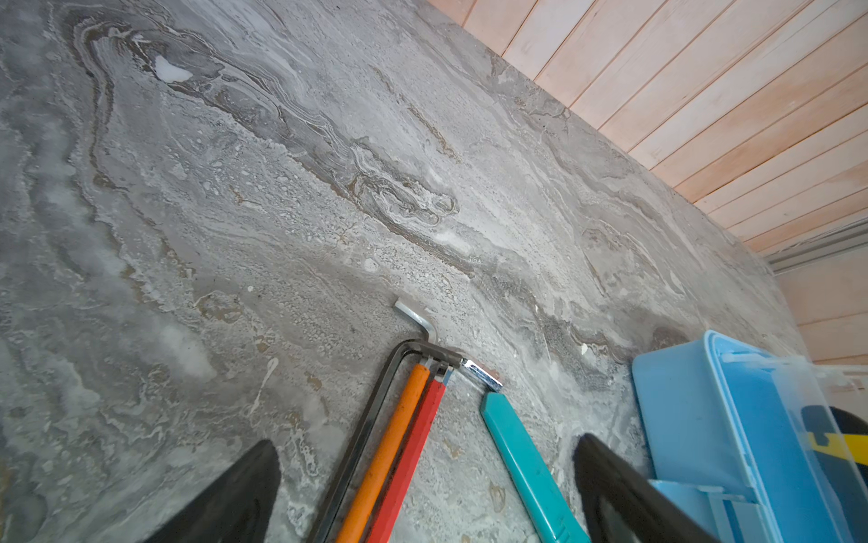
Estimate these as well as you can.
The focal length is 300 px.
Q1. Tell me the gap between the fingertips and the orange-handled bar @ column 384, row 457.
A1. About 0.09 m from the orange-handled bar @ column 384, row 457.

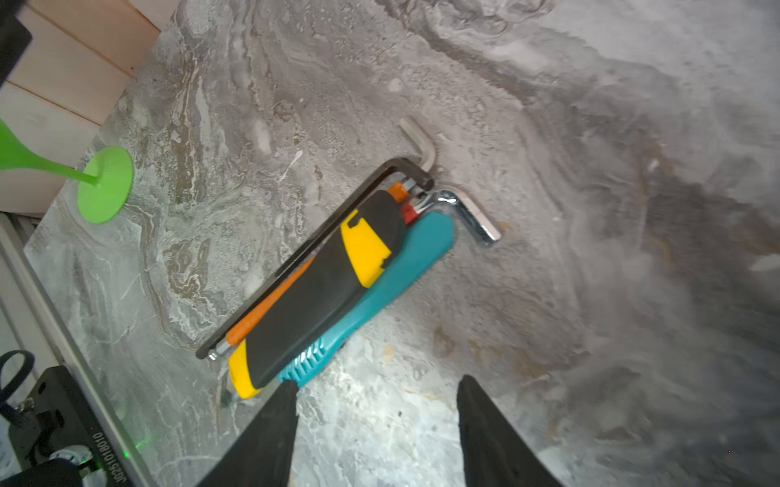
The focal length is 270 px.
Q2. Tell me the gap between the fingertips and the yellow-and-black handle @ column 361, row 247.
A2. About 0.07 m from the yellow-and-black handle @ column 361, row 247.

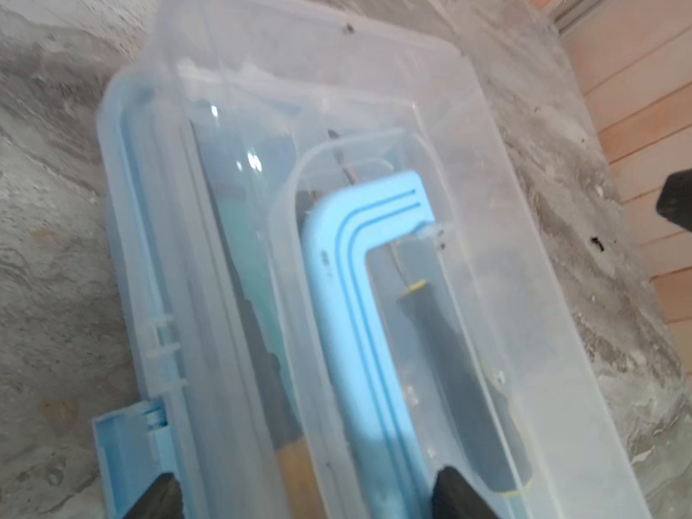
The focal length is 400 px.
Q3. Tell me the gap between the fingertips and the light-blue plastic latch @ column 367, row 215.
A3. About 0.07 m from the light-blue plastic latch @ column 367, row 215.

